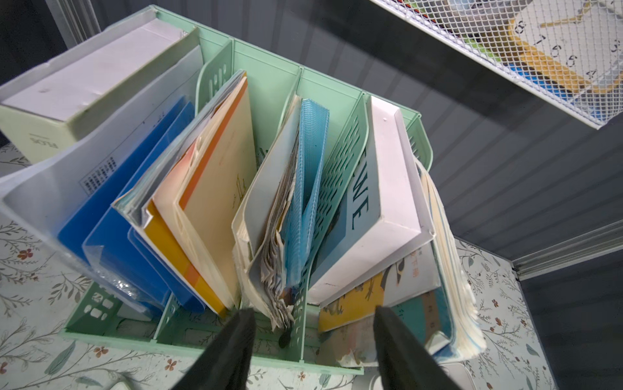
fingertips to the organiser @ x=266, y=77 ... 256 millimetres
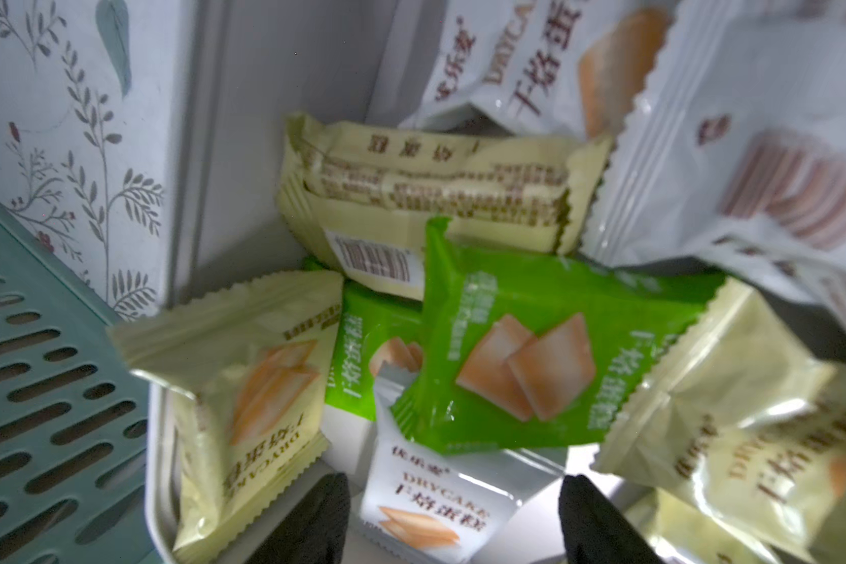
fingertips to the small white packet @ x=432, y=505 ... 15 millimetres
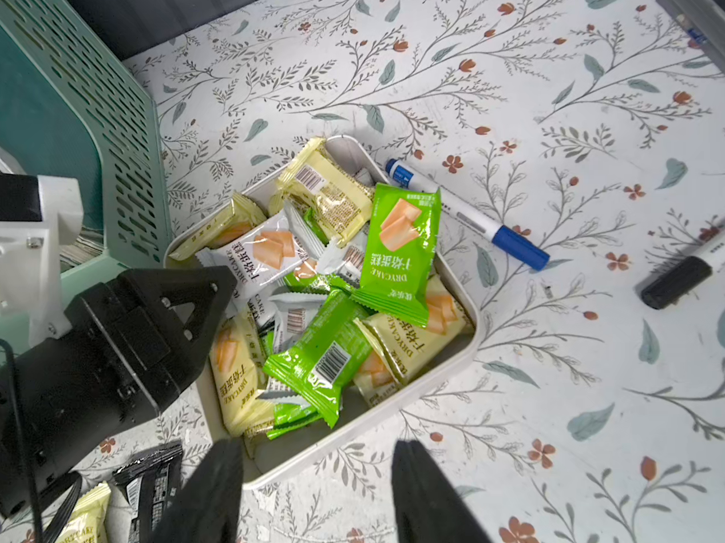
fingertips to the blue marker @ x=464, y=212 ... 245 millimetres
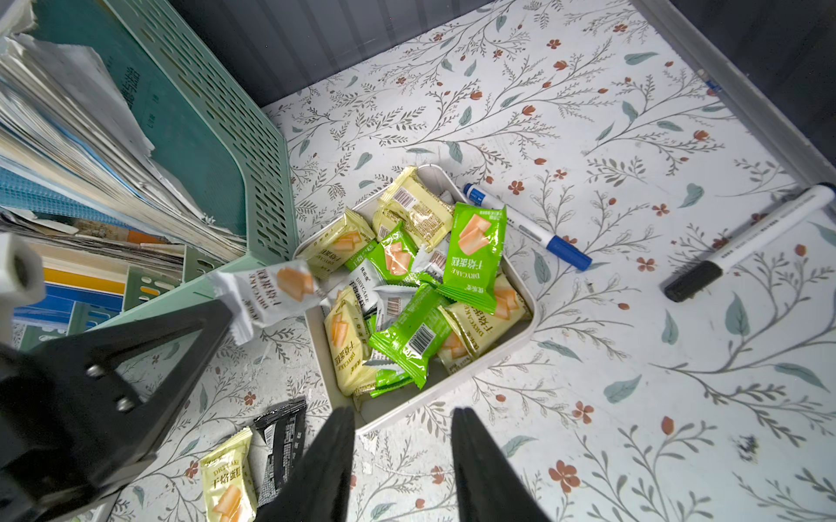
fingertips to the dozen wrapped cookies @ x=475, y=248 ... 170 millimetres
